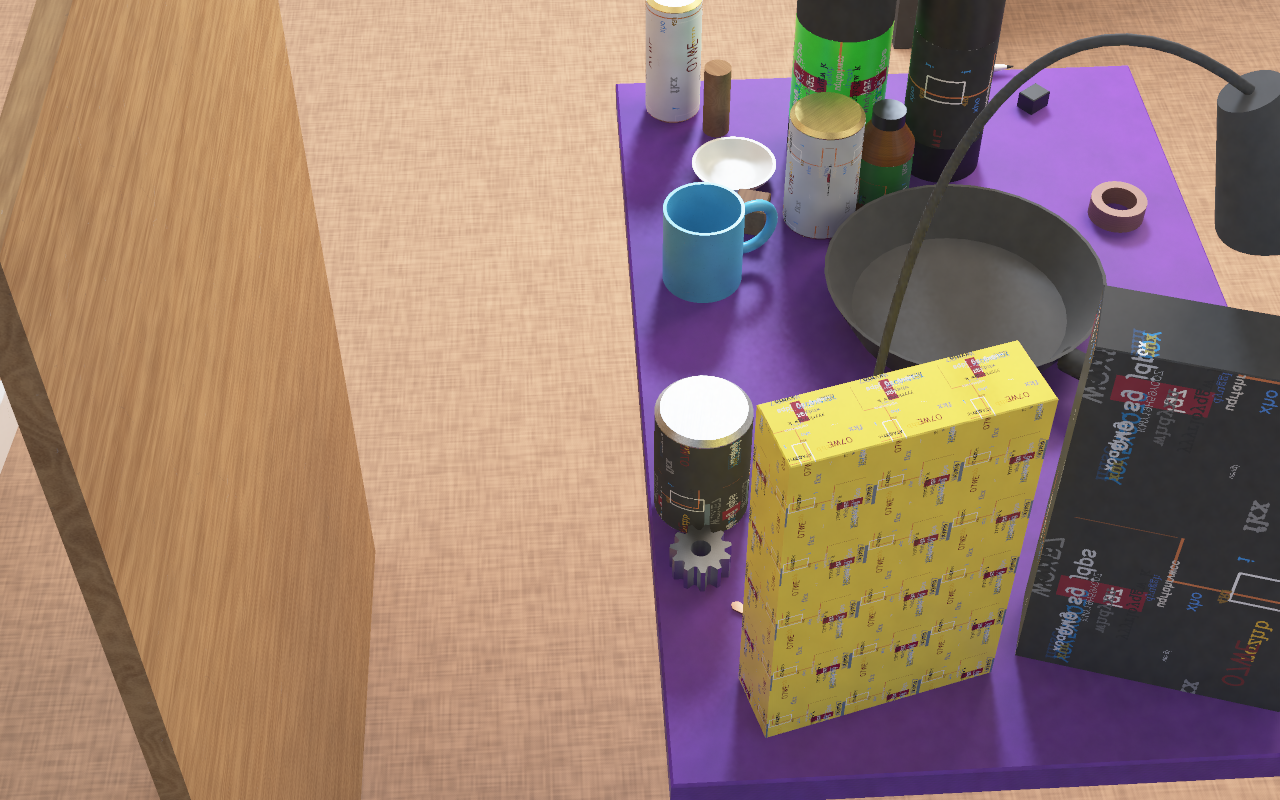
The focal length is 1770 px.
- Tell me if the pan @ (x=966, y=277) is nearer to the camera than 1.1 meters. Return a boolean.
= false
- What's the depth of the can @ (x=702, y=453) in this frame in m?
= 1.30
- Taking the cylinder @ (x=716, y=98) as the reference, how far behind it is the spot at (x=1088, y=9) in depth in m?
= 1.47
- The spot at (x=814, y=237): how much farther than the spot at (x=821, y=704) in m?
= 0.37
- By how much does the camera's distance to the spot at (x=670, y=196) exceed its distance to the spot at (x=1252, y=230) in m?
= 0.45
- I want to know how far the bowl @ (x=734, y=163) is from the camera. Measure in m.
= 1.68
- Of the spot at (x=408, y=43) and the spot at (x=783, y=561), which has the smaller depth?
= spot at (x=783, y=561)
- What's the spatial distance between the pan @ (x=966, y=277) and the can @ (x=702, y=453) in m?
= 0.39
